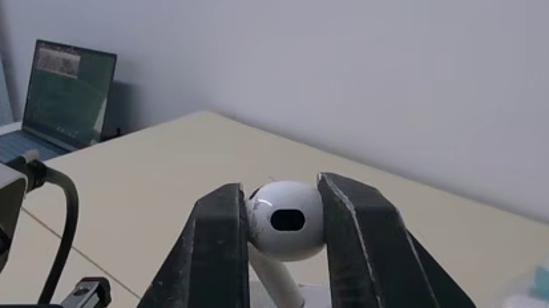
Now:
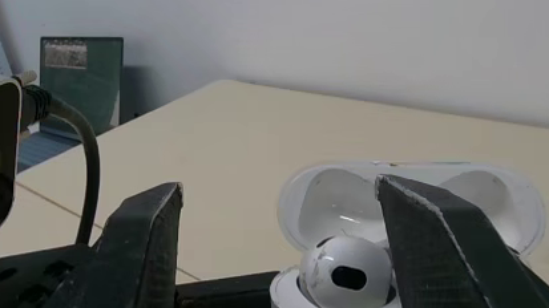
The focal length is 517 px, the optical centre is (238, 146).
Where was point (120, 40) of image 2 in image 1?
[113, 56]
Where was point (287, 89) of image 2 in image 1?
[265, 129]
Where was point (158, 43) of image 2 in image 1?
[149, 65]
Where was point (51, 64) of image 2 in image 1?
[43, 67]
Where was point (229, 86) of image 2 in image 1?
[210, 118]
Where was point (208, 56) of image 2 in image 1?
[194, 85]
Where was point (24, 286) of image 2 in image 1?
out of view
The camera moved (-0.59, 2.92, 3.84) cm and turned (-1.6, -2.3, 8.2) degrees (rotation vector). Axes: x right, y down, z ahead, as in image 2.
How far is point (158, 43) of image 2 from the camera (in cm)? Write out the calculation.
Same point in image 1: (149, 65)
Lens distortion: small
With the camera's turn undone = (149, 65) rotated by (1.6, 2.3, -8.2) degrees = (158, 63)
Parallax in y = 63 - 43 = 20 px
Pixels from centre = 63 - 146 = -83 px
Depth = (focal length * move down - pixels from centre * move ahead) / parallax = (517 * 2.92 - (-83) * 3.84) / 20 = (1509.64 - (-318.72)) / 20 = 1828.36 / 20 = 91.4 cm
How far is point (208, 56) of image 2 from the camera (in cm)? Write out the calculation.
Same point in image 1: (194, 85)
Lens distortion: small
With the camera's turn undone = (194, 85) rotated by (1.6, 2.3, -8.2) degrees = (205, 76)
Parallax in y = 76 - 56 = 20 px
Pixels from centre = 76 - 146 = -70 px
Depth = (focal length * move down - pixels from centre * move ahead) / parallax = (517 * 2.92 - (-70) * 3.84) / 20 = (1509.64 - (-268.8)) / 20 = 1778.44 / 20 = 88.9 cm
